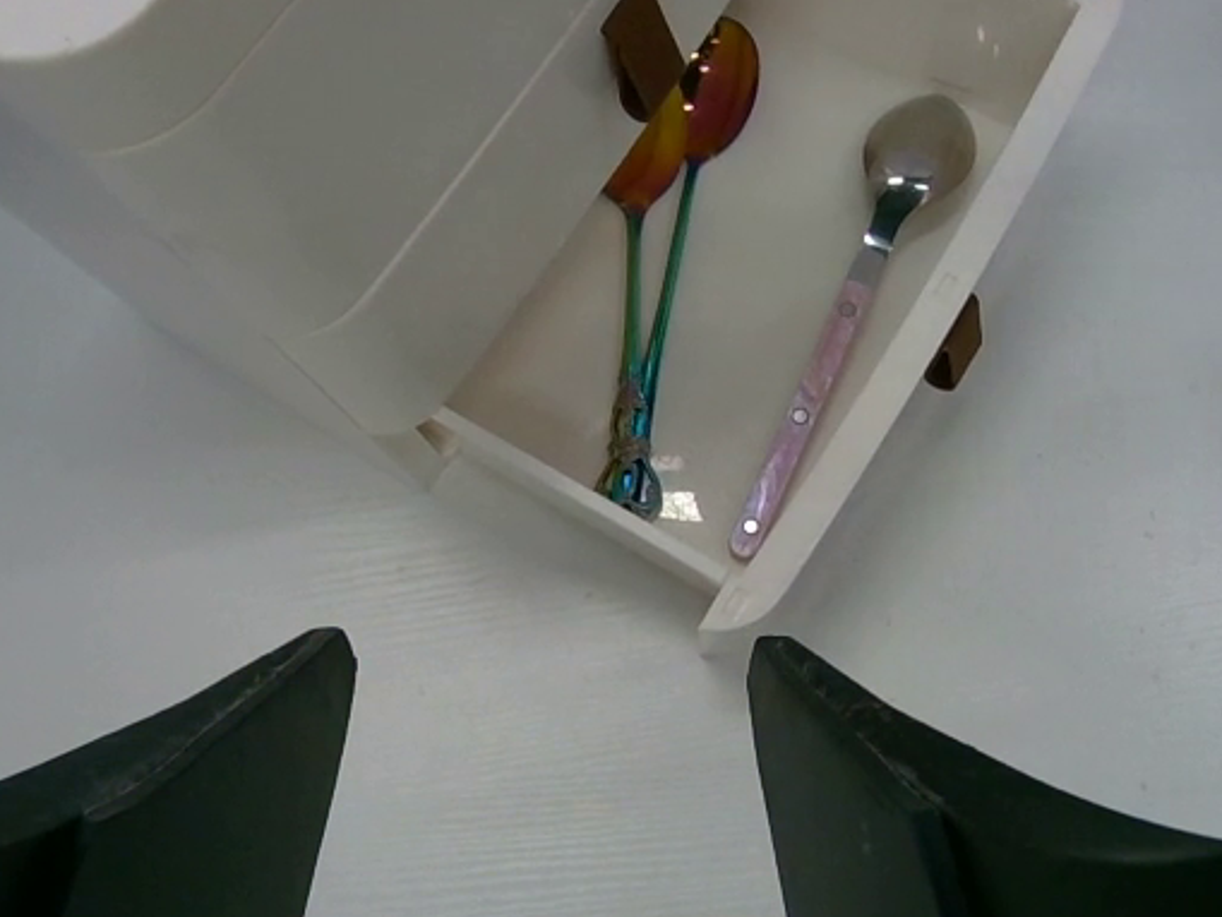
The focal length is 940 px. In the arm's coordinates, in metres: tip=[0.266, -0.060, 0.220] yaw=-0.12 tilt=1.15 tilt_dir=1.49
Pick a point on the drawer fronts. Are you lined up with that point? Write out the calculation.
Drawer fronts: at (414, 231)
Spot straight below the gripper: (625, 738)
Offset right in the picture ≈ -0.044 m
Offset up in the picture ≈ 0.118 m
Picture right, in the arm's axes = (cos(yaw), sin(yaw)) = (cos(-0.12), sin(-0.12)) = (0.993, -0.120)
Picture up, in the arm's axes = (-sin(yaw), cos(yaw)) = (0.120, 0.993)
Move = offset right * picture right + offset up * picture up = -0.044 * (0.993, -0.120) + 0.118 * (0.120, 0.993) = (-0.030, 0.122) m
New position = tip + move = (0.266, -0.060) + (-0.030, 0.122) = (0.236, 0.062) m
Length of the move = sqrt((-0.030)^2 + 0.122^2) = 0.126 m
Lined up (within 0.02 m)? 0.126 >= 0.02, so no
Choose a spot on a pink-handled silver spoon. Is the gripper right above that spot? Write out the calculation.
Pink-handled silver spoon: at (846, 342)
Spot straight below the gripper: (625, 738)
Offset right in the picture ≈ 0.087 m
Offset up in the picture ≈ 0.146 m
Picture right, in the arm's axes = (cos(yaw), sin(yaw)) = (cos(-0.12), sin(-0.12)) = (0.993, -0.120)
Picture up, in the arm's axes = (-sin(yaw), cos(yaw)) = (0.120, 0.993)
Move = offset right * picture right + offset up * picture up = 0.087 * (0.993, -0.120) + 0.146 * (0.120, 0.993) = (0.104, 0.135) m
New position = tip + move = (0.266, -0.060) + (0.104, 0.135) = (0.370, 0.075) m
Length of the move = sqrt(0.104^2 + 0.135^2) = 0.170 m
Lined up (within 0.02 m)? 0.170 >= 0.02, so no
